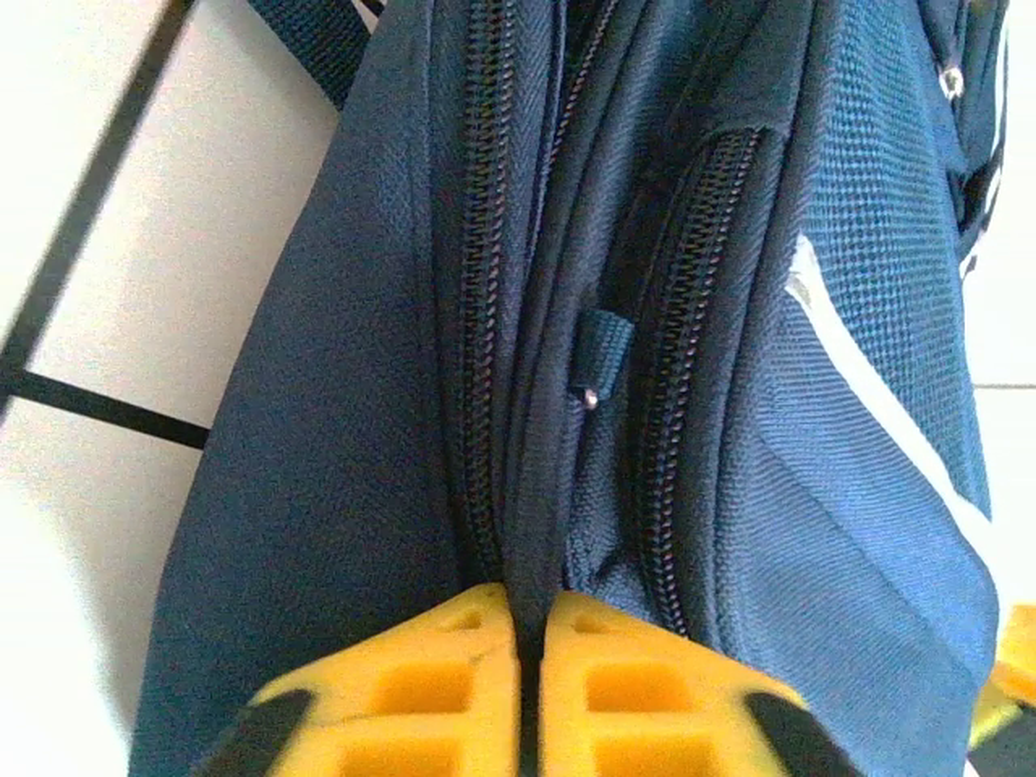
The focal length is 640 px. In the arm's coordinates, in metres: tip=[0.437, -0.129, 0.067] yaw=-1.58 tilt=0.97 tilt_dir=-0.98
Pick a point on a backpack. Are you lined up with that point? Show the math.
Backpack: pixel (606, 332)
Where the gripper would land if lowered vertically: (314, 565)
Gap right in the picture ≈ 0.004 m
Gap up in the picture ≈ 0.043 m
Picture right, in the arm's axes = (cos(yaw), sin(yaw)) = (cos(-1.58), sin(-1.58)) = (-0.009, -1.000)
Picture up, in the arm's axes = (-sin(yaw), cos(yaw)) = (1.000, -0.009)
Move = gap right × picture right + gap up × picture up = 0.004 × (-0.009, -1.000) + 0.043 × (1.000, -0.009) = (0.043, -0.004) m
Goal = tip + move = (0.437, -0.129) + (0.043, -0.004) = (0.480, -0.133) m
Distance to move = √(0.043² + (-0.004)²) = 0.043 m
Lined up (within 0.02 m)? 0.043 ≥ 0.02, so no
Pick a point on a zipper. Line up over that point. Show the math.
Zipper: pixel (696, 258)
Where the gripper would land if lowered vertically: (314, 565)
Gap right in the picture ≈ 0.015 m
Gap up in the picture ≈ 0.054 m
Picture right, in the arm's axes = (cos(yaw), sin(yaw)) = (cos(-1.58), sin(-1.58)) = (-0.009, -1.000)
Picture up, in the arm's axes = (-sin(yaw), cos(yaw)) = (1.000, -0.009)
Move = gap right × picture right + gap up × picture up = 0.015 × (-0.009, -1.000) + 0.054 × (1.000, -0.009) = (0.054, -0.015) m
Goal = tip + move = (0.437, -0.129) + (0.054, -0.015) = (0.491, -0.144) m
Distance to move = √(0.054² + (-0.015)²) = 0.056 m
Lined up before moving (within 0.02 m)? 0.056 ≥ 0.02, so no
